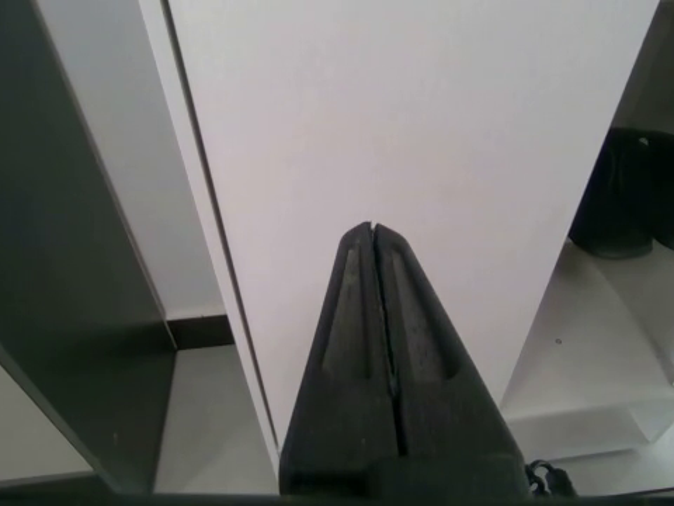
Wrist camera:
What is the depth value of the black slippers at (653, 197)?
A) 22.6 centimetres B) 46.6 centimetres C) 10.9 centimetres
B) 46.6 centimetres
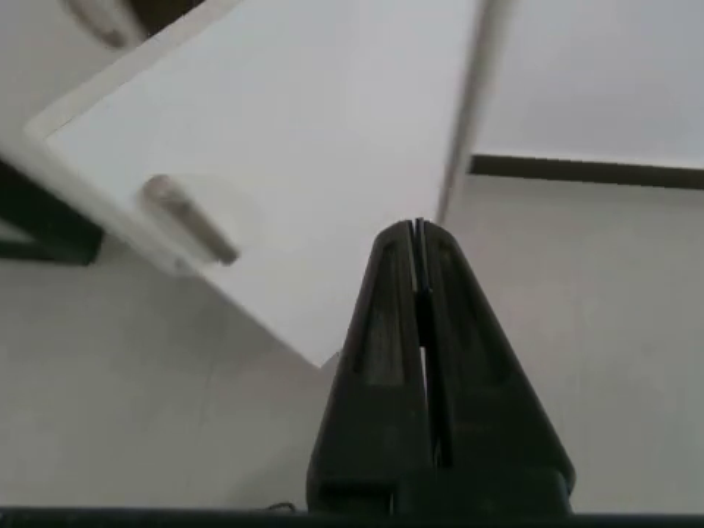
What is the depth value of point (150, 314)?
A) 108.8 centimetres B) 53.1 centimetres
A) 108.8 centimetres
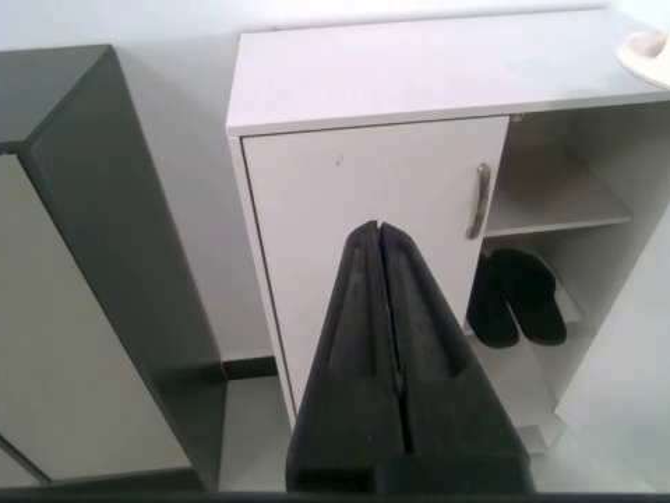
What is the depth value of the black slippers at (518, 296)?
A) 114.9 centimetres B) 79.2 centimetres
B) 79.2 centimetres
